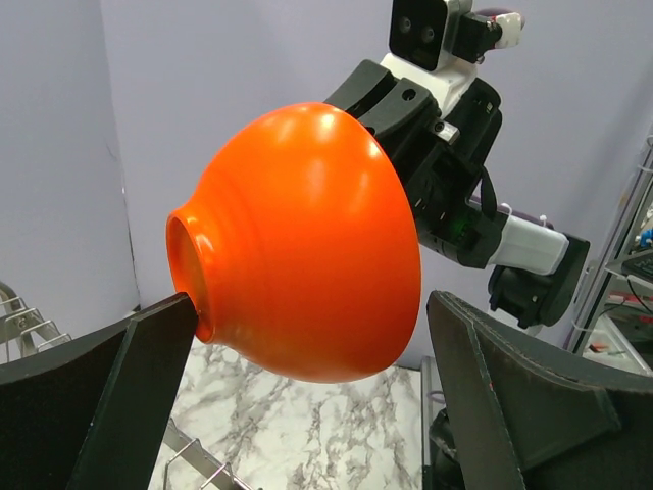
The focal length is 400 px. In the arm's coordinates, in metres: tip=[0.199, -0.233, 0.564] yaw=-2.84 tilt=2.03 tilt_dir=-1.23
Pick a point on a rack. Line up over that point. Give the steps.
Rack: at (21, 322)
Spot straight below the gripper: below the image
Error right in the image ~ -0.287 m
Error up in the image ~ 0.212 m
Image right, in the arm's axes = (cos(yaw), sin(yaw)) = (cos(-2.84), sin(-2.84)) = (-0.955, -0.297)
Image up, in the arm's axes = (-sin(yaw), cos(yaw)) = (0.297, -0.955)
Move = error right * image right + error up * image up = -0.287 * (-0.955, -0.297) + 0.212 * (0.297, -0.955) = (0.337, -0.117) m
Target = tip + move = (0.199, -0.233) + (0.337, -0.117) = (0.536, -0.350) m
Distance to move = sqrt(0.337**2 + (-0.117)**2) = 0.357 m
Already lined up (within 0.02 m)? 0.357 >= 0.02, so no
